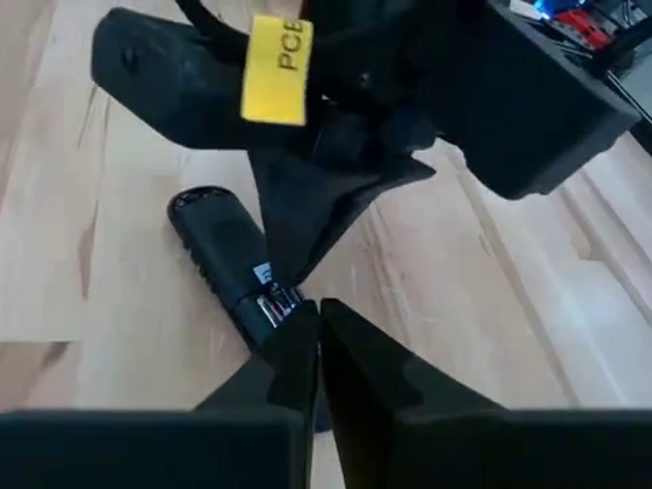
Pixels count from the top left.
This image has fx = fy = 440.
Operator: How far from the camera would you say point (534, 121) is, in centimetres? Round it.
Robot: 12 centimetres
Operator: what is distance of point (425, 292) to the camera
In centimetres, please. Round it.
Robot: 27 centimetres
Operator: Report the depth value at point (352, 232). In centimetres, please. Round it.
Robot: 28 centimetres
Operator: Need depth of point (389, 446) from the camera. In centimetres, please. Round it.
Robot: 6 centimetres
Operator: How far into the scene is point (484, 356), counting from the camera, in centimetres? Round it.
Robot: 26 centimetres
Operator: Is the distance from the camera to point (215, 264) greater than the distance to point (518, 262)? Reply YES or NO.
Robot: NO
